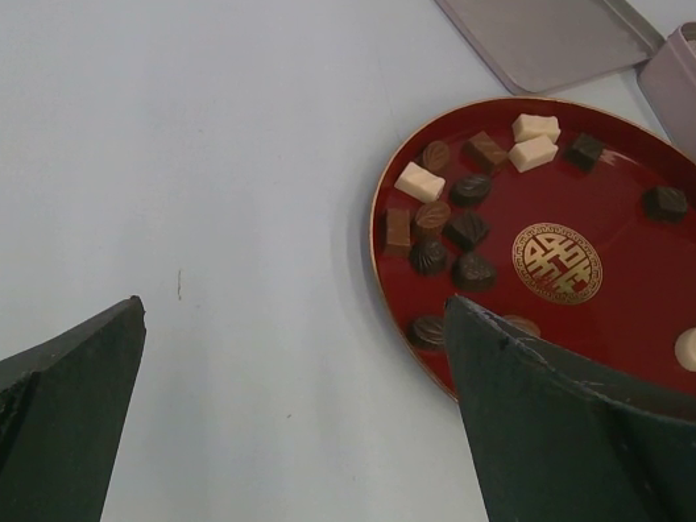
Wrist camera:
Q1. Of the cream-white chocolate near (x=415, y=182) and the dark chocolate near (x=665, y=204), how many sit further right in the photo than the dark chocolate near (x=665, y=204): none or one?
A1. none

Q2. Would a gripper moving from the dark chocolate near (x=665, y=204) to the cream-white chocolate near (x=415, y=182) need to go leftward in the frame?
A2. yes

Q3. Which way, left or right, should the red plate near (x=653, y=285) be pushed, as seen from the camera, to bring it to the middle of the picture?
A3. left

